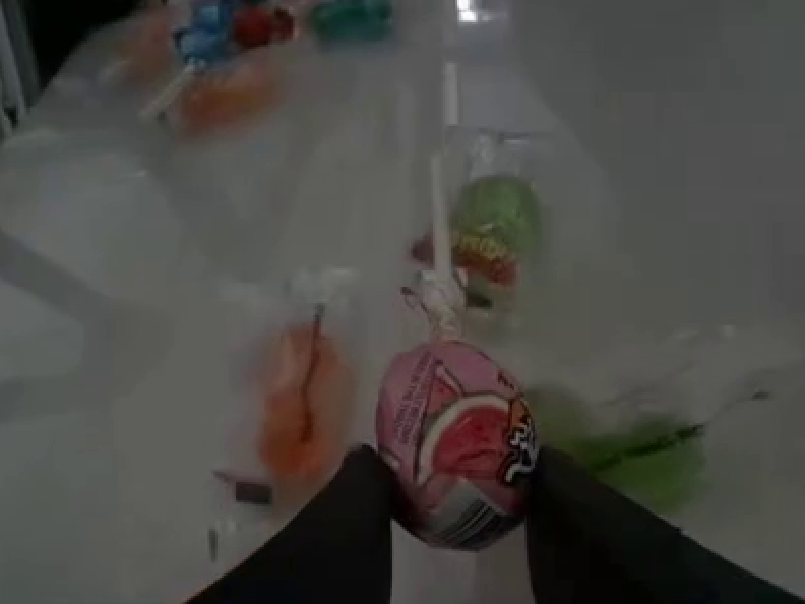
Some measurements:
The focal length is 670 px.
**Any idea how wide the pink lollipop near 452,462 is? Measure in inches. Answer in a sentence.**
Side to side, the width of the pink lollipop near 452,462 is about 1in.

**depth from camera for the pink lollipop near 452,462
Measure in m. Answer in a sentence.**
The camera is separated from the pink lollipop near 452,462 by 0.10m.

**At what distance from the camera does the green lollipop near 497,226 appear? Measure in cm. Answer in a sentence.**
The green lollipop near 497,226 is at a depth of 17cm.

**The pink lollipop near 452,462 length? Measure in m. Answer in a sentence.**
Measured along its longest side, the pink lollipop near 452,462 is about 0.03m.

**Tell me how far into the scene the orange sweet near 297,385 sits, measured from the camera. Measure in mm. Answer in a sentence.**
Looking through the camera, the orange sweet near 297,385 is about 163mm away.

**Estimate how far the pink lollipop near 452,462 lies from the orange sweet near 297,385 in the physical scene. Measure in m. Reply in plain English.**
Straight-line distance, the orange sweet near 297,385 to the pink lollipop near 452,462: 0.08m.

